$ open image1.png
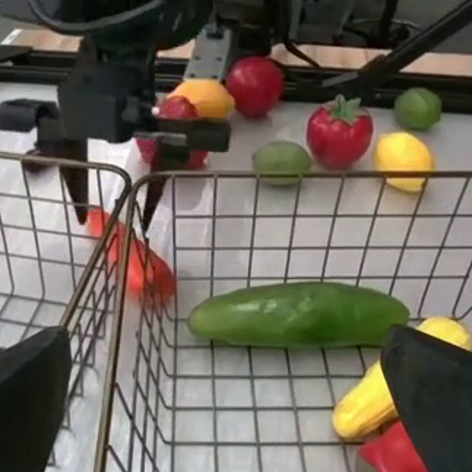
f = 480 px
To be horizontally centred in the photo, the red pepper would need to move left.
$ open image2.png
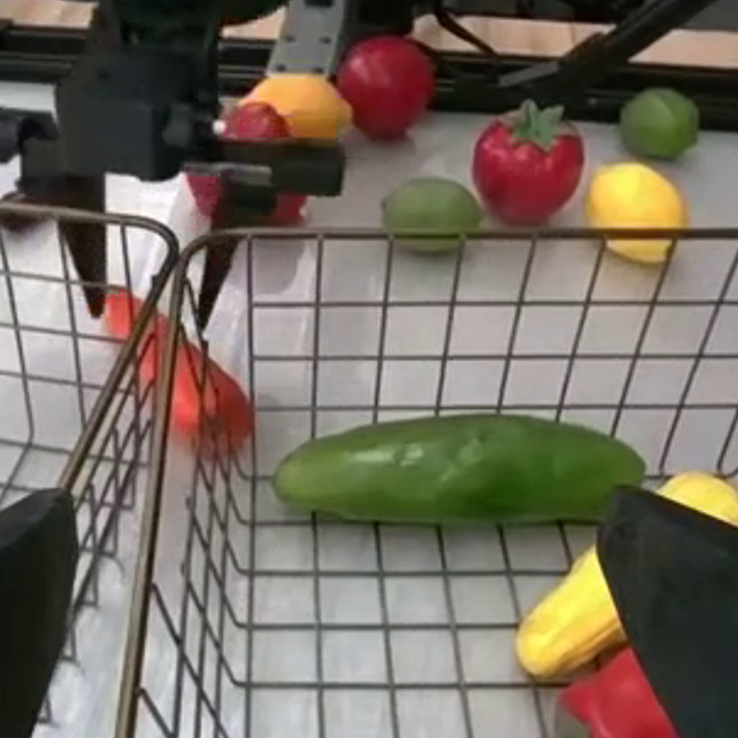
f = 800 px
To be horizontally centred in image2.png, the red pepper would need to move left.
